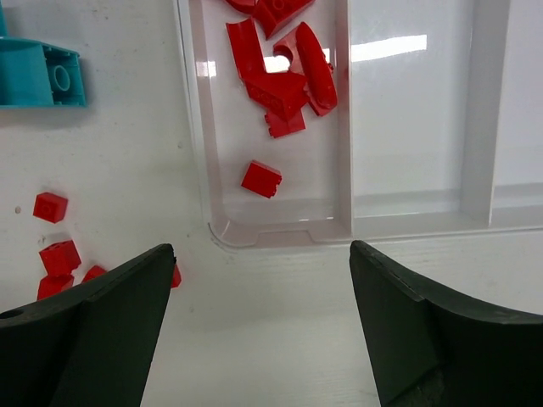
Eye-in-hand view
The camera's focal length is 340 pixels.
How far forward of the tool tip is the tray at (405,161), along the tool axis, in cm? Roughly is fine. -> 8cm.
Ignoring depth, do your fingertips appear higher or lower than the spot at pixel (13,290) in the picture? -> Higher.
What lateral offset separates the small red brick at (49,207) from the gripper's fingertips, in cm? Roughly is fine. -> Left by 15cm.
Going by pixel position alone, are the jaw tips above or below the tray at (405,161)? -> Below.
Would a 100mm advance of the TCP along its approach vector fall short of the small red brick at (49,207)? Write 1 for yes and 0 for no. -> 0
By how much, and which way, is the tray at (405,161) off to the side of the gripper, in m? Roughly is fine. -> Right by 0.09m.
